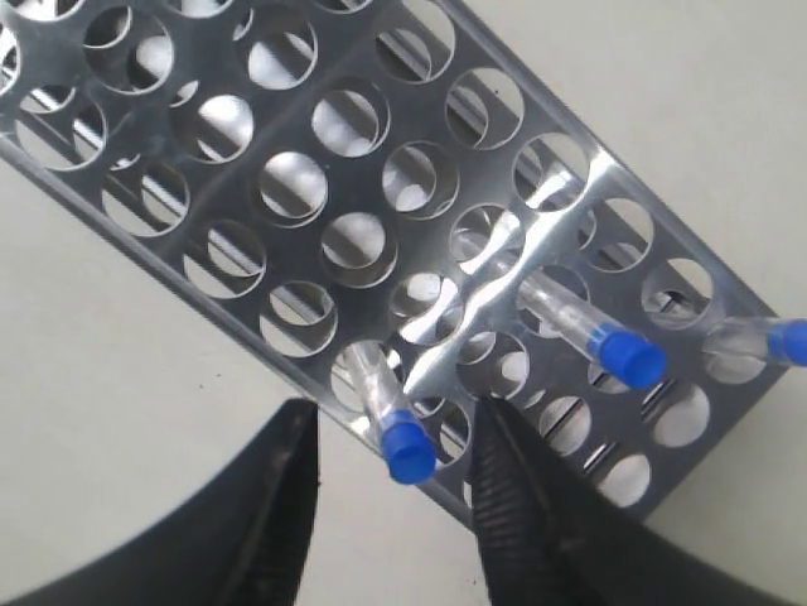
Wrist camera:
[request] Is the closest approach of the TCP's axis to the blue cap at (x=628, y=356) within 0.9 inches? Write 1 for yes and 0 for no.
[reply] 0
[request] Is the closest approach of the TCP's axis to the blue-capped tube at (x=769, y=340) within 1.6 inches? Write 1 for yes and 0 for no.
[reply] 0
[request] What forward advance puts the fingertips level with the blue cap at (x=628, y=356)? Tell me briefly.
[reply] Roughly 1.2 inches.
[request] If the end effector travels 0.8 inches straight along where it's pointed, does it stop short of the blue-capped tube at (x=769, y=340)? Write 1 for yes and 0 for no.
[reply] 1
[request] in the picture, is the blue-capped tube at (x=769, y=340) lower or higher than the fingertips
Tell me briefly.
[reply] In the picture, the blue-capped tube at (x=769, y=340) appears higher than the fingertips.
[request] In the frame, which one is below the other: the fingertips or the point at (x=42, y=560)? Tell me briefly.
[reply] In the frame, the point at (x=42, y=560) is below the fingertips.
